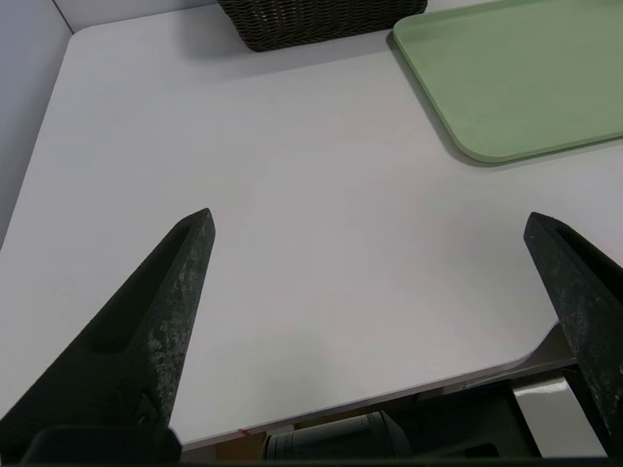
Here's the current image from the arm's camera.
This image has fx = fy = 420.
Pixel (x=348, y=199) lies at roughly 36.9 centimetres from the camera.
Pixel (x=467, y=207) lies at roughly 34.6 centimetres from the camera.
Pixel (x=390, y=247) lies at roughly 33.3 centimetres from the camera.
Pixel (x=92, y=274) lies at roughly 35.8 centimetres from the camera.
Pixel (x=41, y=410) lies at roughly 6.5 centimetres from the camera.
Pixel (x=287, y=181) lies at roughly 39.2 centimetres from the camera.
